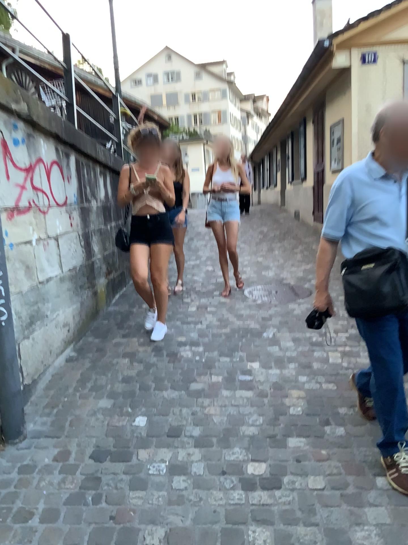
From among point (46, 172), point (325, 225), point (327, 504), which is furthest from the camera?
point (46, 172)

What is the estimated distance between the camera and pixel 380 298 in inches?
72.3

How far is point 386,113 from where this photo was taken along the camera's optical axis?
1.91 m

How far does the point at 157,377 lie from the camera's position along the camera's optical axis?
9.95 ft

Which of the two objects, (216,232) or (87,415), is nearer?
(87,415)

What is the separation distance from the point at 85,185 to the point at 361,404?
9.62 ft

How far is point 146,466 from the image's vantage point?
2.09 metres

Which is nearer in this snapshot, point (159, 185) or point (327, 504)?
point (327, 504)

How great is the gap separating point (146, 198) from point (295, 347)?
1628 mm

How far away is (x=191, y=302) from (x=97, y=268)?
1019 millimetres

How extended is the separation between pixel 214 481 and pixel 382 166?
1.54 metres

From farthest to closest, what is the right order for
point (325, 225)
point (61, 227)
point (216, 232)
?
point (216, 232) > point (61, 227) > point (325, 225)

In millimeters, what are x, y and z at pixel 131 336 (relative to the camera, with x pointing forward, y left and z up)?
(3801, 599, -585)

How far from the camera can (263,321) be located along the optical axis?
408 centimetres

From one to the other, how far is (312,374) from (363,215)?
1.39 m

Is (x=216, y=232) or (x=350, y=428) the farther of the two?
(x=216, y=232)

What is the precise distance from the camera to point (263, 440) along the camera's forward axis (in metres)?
2.27

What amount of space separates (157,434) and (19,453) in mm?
679

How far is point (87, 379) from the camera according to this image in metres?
3.03

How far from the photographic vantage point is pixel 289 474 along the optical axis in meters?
2.01

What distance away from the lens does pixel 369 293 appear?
1850 mm

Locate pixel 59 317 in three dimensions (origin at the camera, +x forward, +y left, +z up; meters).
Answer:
(3.25, 1.03, -0.36)

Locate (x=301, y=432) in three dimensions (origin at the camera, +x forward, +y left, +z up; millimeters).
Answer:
(2336, -509, -853)
